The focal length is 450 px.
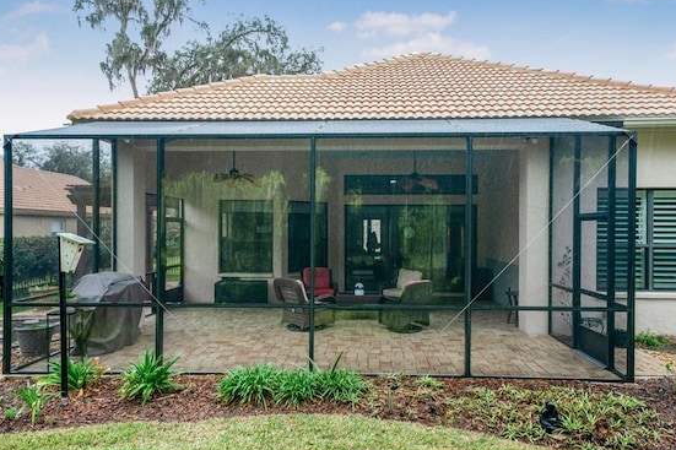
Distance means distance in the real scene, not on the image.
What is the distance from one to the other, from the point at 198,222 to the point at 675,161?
8.13 meters

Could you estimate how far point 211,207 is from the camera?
724 centimetres

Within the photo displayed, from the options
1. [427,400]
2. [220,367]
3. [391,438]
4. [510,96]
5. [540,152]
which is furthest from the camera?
[510,96]

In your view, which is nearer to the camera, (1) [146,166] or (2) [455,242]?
(2) [455,242]

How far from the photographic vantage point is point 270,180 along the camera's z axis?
7.02 m

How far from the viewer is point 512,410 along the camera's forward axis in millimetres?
4406

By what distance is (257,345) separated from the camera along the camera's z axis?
678cm

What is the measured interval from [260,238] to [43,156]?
313 centimetres

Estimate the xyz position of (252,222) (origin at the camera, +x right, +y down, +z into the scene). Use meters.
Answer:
(-1.36, -0.04, 7.17)

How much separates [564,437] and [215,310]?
4805 millimetres

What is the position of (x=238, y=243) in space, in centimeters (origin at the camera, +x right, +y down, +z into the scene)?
(-157, 29, 716)

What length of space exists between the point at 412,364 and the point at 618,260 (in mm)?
3144

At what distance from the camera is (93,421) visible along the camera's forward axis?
14.3 ft

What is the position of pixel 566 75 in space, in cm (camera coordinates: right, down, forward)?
(512, -335, 995)

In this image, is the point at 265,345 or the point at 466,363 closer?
the point at 466,363

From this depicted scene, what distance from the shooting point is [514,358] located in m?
6.11

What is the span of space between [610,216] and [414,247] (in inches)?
102

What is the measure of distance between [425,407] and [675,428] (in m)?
2.29

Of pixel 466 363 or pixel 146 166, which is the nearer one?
pixel 466 363

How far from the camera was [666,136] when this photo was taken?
25.2ft

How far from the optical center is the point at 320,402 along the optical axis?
4.68 m

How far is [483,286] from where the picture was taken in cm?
593

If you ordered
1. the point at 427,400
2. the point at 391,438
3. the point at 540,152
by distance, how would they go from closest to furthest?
the point at 391,438 → the point at 427,400 → the point at 540,152
